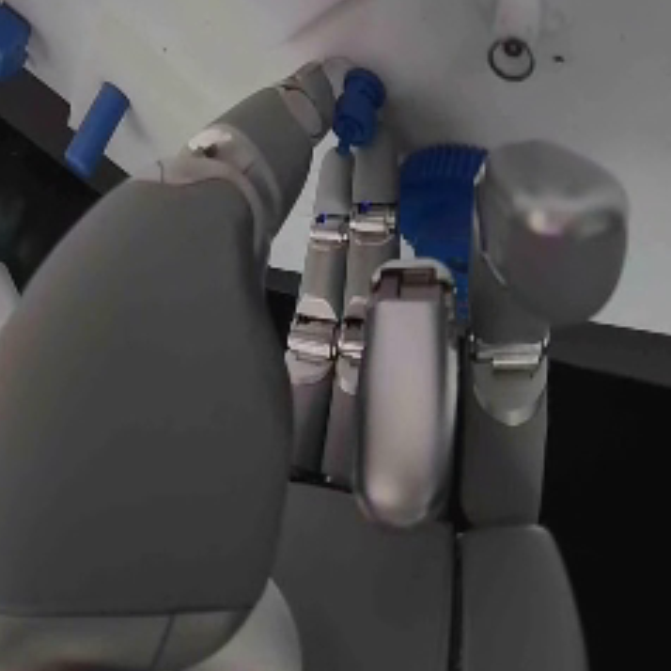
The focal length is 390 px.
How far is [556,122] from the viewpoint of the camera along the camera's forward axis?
3.26 inches

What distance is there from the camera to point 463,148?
10.5cm

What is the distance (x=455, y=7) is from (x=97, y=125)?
0.140m

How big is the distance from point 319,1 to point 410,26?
0.022 m

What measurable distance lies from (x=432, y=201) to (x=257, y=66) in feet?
0.213

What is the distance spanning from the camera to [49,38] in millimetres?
132

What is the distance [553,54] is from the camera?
0.225 ft

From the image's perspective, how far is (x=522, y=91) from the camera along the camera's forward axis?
80 millimetres

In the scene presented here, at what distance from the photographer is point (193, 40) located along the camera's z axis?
0.106 m

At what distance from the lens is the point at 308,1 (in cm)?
7.6

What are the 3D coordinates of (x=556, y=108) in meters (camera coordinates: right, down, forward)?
(0.055, -0.040, 0.079)

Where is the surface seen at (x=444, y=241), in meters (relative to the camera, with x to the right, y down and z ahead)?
(0.036, -0.023, 0.123)

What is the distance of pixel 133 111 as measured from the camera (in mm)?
152

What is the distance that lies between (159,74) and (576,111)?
0.470 feet

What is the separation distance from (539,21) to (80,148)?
16.5 centimetres

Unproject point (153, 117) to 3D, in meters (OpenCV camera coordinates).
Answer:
(-0.083, -0.081, 0.153)

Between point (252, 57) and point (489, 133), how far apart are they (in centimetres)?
7.3

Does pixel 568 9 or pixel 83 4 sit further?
pixel 83 4

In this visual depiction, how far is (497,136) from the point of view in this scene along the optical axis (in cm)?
9.6
